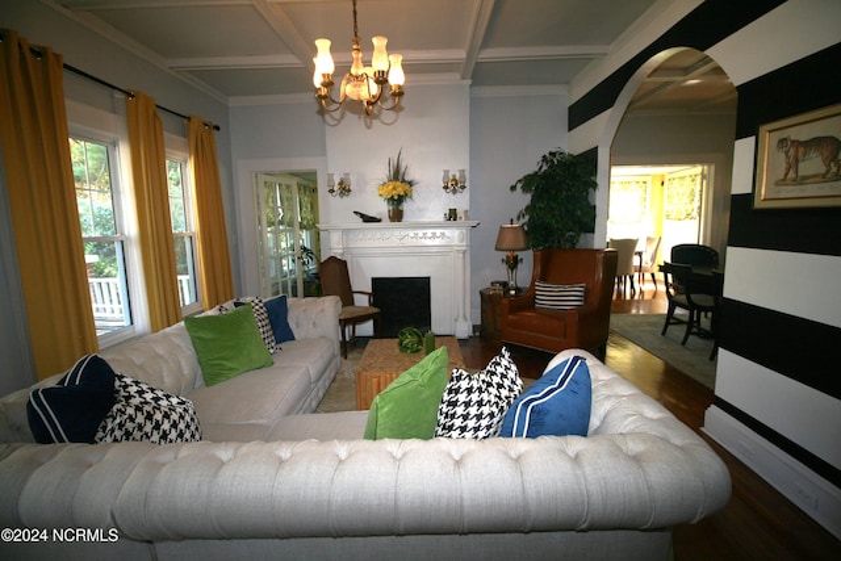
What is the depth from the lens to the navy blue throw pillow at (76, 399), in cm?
113.1
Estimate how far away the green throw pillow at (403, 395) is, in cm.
117.6
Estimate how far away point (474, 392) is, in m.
1.220
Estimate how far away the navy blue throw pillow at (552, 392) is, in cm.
111.3
